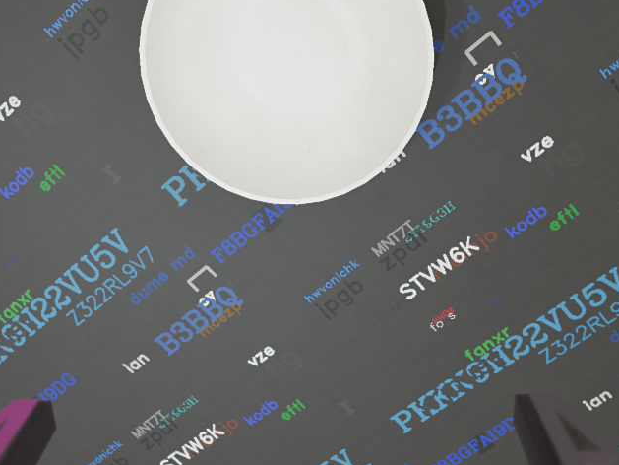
The photo places the surface at (273, 24) at a depth of 41.9 cm.
Depth comparison of the surface at (332, 393) and the bowl at (287, 87): the farther is the surface at (332, 393).
The estimated distance from the bowl at (287, 87) to the surface at (246, 70) is 2.6 cm.
The distance separating the surface at (239, 252) and the surface at (273, 24) is roughly 15.0 cm.
The photo places the surface at (175, 152) at a depth of 45.6 cm.
The distance between the lens and the surface at (500, 425) is 52.3 cm.
The surface at (182, 168) sits 46.0 cm from the camera.
A straight line from the surface at (175, 152) to the surface at (500, 425) would be 30.1 cm long.
